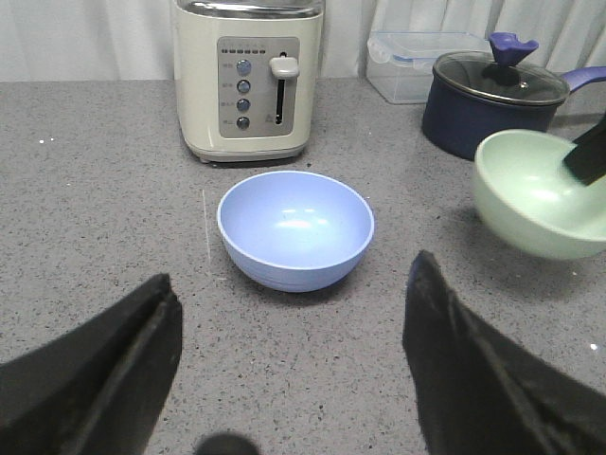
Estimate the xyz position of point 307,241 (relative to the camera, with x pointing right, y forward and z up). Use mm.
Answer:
(4, 446, -32)

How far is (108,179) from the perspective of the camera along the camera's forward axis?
50.7cm

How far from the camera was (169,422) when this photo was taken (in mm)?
304

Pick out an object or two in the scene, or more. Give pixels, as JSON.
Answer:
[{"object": "clear plastic box", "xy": [413, 62]}]

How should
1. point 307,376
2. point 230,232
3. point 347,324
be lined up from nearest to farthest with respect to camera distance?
point 307,376, point 347,324, point 230,232

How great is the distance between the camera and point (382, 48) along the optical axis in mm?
714

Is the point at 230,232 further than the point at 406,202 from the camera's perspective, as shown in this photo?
No

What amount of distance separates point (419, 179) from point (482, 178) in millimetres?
183

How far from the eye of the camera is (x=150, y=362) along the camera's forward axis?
0.306 ft

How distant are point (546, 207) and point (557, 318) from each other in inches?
4.02

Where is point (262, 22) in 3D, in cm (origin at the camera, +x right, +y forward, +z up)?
(-3.8, 44.4, 17.6)

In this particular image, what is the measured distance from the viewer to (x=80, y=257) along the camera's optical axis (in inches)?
16.24

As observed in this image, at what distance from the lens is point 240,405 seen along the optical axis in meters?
0.317

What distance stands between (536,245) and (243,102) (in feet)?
1.003

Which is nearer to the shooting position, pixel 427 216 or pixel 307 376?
pixel 307 376

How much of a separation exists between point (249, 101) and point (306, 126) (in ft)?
0.263

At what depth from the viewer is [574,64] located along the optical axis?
89.5 centimetres

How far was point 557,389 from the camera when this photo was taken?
71 mm
